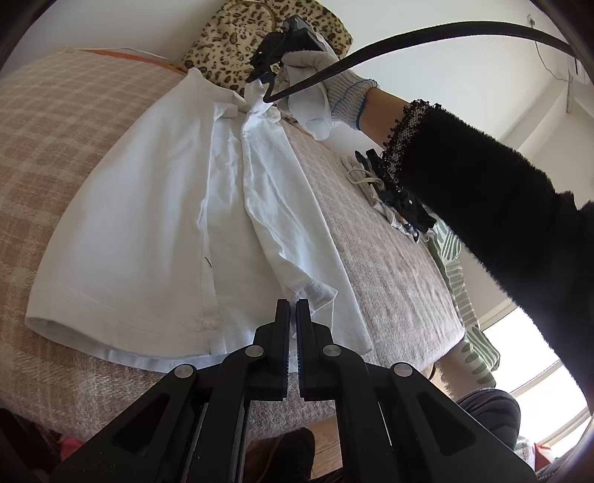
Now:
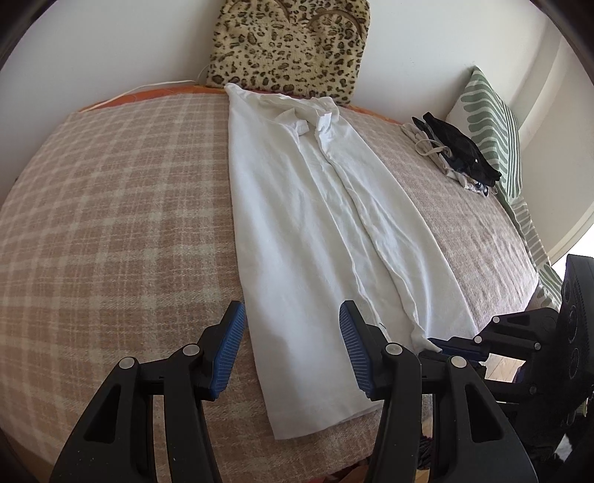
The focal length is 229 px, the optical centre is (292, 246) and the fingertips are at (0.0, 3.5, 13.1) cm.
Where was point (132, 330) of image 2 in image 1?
out of view
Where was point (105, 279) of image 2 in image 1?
out of view
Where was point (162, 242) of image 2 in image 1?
[38, 160]
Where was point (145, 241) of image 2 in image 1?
[28, 155]
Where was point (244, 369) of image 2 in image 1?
[45, 239]
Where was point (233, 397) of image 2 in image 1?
[22, 261]
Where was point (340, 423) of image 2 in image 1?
[110, 362]
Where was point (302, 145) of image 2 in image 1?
[222, 121]
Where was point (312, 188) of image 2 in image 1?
[204, 143]
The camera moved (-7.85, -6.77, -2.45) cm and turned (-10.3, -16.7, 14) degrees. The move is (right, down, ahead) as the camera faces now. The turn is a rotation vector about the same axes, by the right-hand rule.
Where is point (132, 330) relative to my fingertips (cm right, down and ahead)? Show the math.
In image 1: out of view, so can't triangulate
Depth by eye ≈ 12.0 cm
Right of the camera ≈ -10.9 cm
Down from the camera ≈ 5.7 cm
Offset = (right, down, depth) − fingertips = (-10.9, 5.7, 12.0) − (0.0, 3.5, 13.1) = (-10.9, 2.2, -1.1) cm
Between the fingers? no
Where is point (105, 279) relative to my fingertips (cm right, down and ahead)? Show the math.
In image 1: out of view, so can't triangulate
Depth by eye ≈ 13.2 cm
Right of the camera ≈ -14.6 cm
Down from the camera ≈ 2.5 cm
Offset = (right, down, depth) − fingertips = (-14.6, 2.5, 13.2) − (0.0, 3.5, 13.1) = (-14.6, -1.0, 0.1) cm
Between the fingers? no
